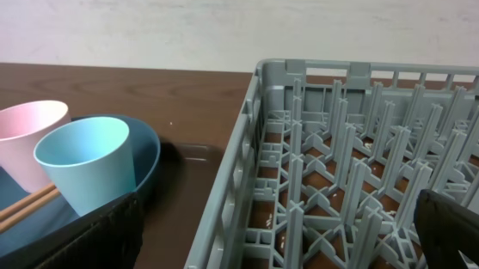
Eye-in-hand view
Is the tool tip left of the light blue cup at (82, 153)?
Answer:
No.
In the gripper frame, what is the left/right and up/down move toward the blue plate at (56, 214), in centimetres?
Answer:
22.2 centimetres to the left and 14.1 centimetres down.
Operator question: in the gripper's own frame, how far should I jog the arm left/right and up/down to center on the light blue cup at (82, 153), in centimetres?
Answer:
19.5 centimetres to the left and 8.4 centimetres down.
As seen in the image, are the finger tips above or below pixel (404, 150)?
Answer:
Below.
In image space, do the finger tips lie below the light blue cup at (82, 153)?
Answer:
Yes.
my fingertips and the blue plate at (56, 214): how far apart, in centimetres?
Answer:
29.8 centimetres.
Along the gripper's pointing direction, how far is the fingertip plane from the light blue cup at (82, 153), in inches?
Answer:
6.6 inches.
